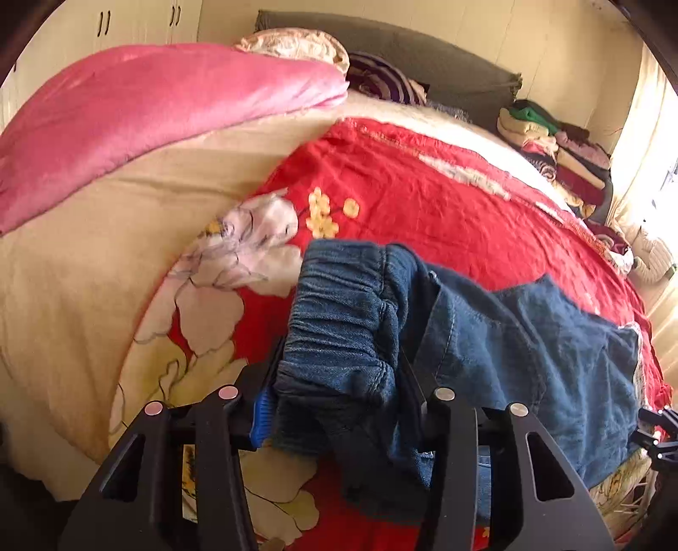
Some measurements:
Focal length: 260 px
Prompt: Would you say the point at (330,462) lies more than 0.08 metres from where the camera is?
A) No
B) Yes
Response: B) Yes

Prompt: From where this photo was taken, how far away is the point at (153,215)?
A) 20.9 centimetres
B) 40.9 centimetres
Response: A) 20.9 centimetres

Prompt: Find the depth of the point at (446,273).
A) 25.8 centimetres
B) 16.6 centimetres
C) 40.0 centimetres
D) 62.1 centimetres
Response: B) 16.6 centimetres

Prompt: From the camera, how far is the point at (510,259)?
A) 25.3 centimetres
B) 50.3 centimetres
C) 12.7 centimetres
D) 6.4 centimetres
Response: A) 25.3 centimetres

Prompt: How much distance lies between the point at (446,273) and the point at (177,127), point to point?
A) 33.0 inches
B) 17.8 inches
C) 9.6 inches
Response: B) 17.8 inches

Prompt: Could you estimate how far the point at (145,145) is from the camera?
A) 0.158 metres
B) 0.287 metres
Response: B) 0.287 metres

